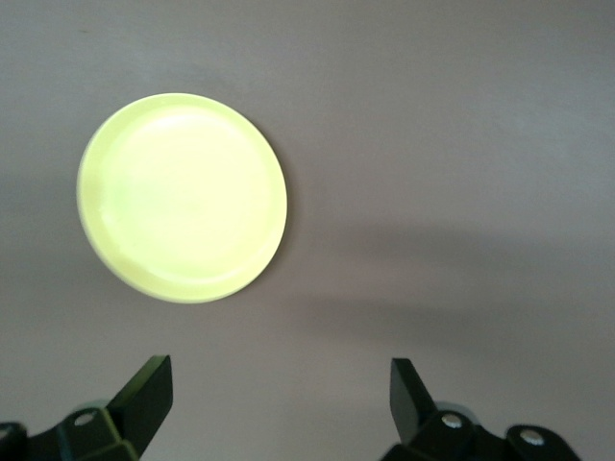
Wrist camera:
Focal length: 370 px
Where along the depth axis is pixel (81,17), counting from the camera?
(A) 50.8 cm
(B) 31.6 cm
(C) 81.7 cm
B
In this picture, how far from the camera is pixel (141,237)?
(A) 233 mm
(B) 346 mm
B
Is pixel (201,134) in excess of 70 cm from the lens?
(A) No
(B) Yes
A
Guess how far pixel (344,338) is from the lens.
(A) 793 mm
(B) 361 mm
B
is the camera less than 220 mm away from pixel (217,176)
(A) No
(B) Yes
A
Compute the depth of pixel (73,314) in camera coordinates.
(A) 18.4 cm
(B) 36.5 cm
B
